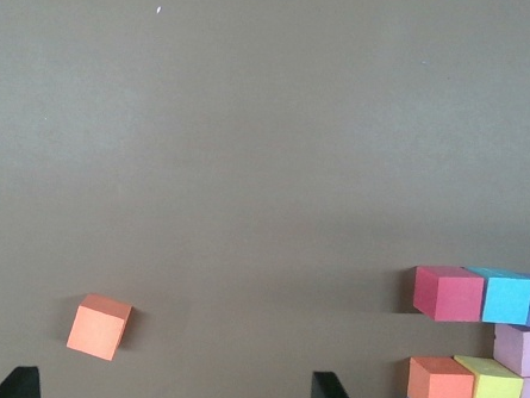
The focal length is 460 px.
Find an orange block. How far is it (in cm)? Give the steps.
Pixel: (101, 316)
Endpoints: (90, 353), (108, 297)
Apparent size = √((108 − 90)² + (353 − 297)²) = 59 px
True size ≈ 7.8 cm
Depth = focal length × true size / apparent size = 460 × 7.8 / 59 = 60.8 cm
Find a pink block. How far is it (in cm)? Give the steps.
Pixel: (446, 292)
Endpoints: (446, 321), (450, 266)
Apparent size = √((450 − 446)² + (321 − 266)²) = 55 px
True size ≈ 7.4 cm
Depth = focal length × true size / apparent size = 460 × 7.4 / 55 = 61.9 cm
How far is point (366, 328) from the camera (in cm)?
66.0
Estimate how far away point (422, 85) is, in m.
0.614
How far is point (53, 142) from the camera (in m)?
0.624
